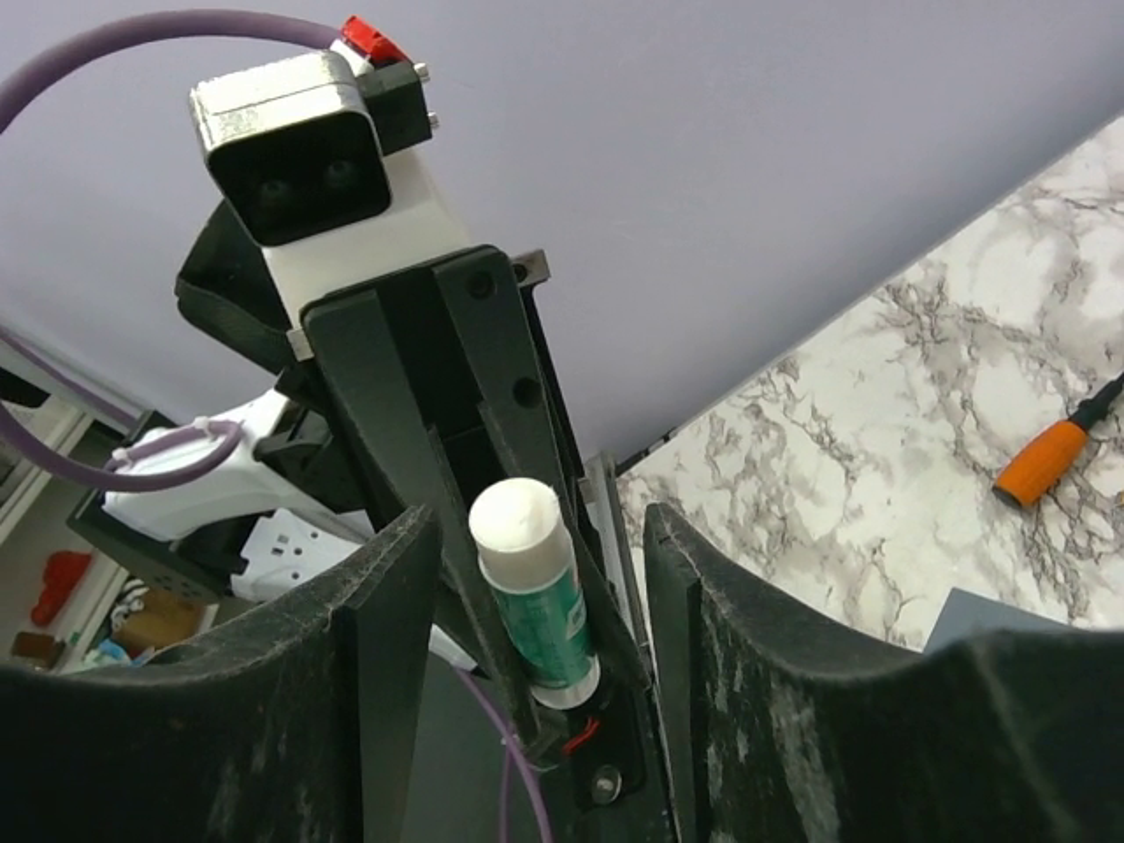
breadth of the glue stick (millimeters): 17
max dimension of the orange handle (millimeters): 65
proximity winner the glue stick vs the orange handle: glue stick
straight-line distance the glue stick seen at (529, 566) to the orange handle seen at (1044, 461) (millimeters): 446
